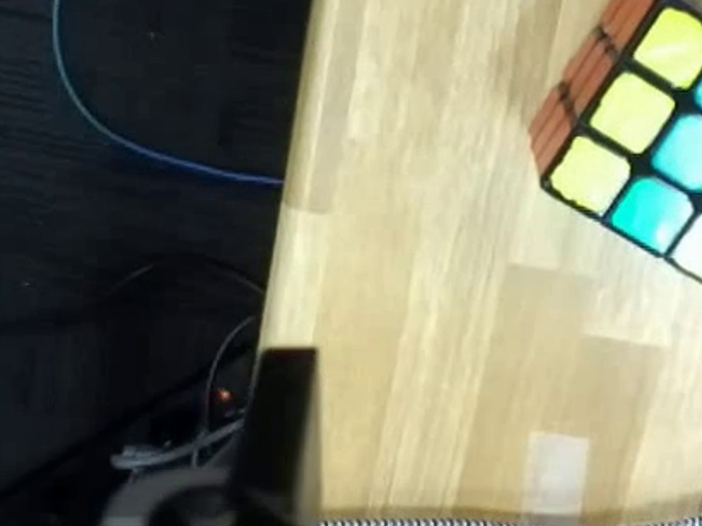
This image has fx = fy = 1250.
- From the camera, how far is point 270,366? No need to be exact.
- 15 cm
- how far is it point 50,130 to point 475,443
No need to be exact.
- 82 cm
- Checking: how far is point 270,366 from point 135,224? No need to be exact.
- 102 cm
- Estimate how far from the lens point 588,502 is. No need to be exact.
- 39 cm
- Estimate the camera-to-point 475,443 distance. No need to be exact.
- 39 cm
